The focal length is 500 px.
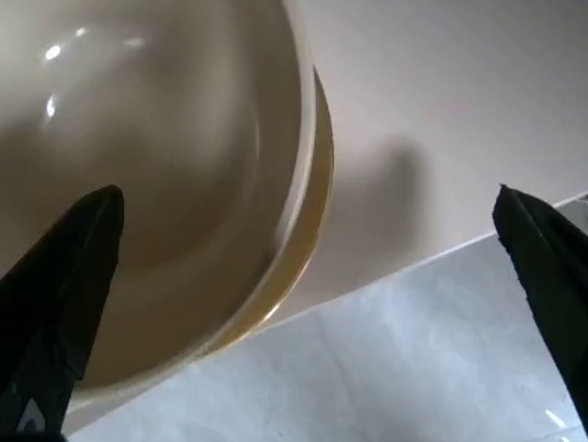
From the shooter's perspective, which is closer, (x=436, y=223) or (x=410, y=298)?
(x=436, y=223)

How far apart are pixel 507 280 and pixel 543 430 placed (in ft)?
0.553

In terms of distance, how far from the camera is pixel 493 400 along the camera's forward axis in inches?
22.59

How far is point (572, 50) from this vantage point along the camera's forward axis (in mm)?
172

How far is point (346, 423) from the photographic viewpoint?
609 millimetres

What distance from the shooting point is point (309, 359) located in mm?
621

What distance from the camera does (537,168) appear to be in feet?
0.580

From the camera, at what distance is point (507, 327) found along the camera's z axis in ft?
1.880

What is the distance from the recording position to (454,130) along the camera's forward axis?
18.0 centimetres

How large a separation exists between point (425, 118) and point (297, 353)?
489 mm

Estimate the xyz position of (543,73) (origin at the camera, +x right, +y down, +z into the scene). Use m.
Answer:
(0.087, -0.051, 0.174)

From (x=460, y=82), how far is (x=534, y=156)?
37 millimetres

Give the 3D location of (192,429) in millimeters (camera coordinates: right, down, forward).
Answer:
(-133, 273, 648)

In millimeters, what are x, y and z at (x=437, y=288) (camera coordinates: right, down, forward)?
(168, 79, 590)

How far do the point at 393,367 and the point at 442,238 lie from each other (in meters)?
0.456

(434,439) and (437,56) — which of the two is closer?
(437,56)

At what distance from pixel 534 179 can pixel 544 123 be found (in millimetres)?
20

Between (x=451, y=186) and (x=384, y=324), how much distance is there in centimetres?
44.7

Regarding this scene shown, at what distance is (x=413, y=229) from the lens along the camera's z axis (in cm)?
18.0

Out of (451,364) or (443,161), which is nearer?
(443,161)

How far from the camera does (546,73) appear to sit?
0.571 ft
